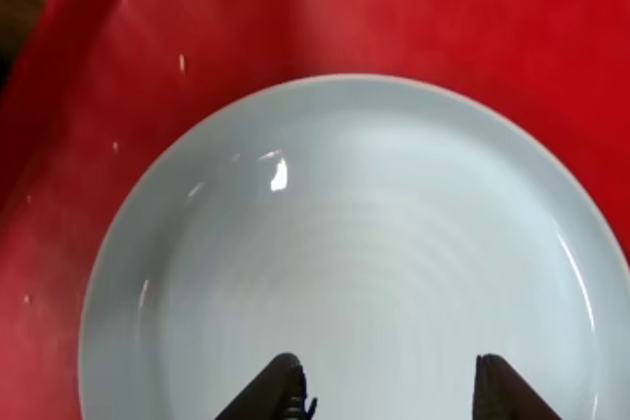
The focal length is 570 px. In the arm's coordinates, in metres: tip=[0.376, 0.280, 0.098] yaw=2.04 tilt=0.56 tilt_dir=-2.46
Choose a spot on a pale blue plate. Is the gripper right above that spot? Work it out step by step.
Pale blue plate: at (357, 280)
Where the gripper would land: (426, 308)
Error right in the image ≈ -0.025 m
Error up in the image ≈ 0.009 m
Image right, in the arm's axes = (cos(yaw), sin(yaw)) = (cos(2.04), sin(2.04)) = (-0.452, 0.892)
Image up, in the arm's axes = (-sin(yaw), cos(yaw)) = (-0.892, -0.452)
Move = error right * image right + error up * image up = -0.025 * (-0.452, 0.892) + 0.009 * (-0.892, -0.452) = (0.003, -0.026) m
Goal = tip + move = (0.376, 0.280) + (0.003, -0.026) = (0.379, 0.254) m
Length of the move = sqrt(0.003^2 + (-0.026)^2) = 0.026 m
Lined up (within 0.02 m)? 0.026 >= 0.02, so no
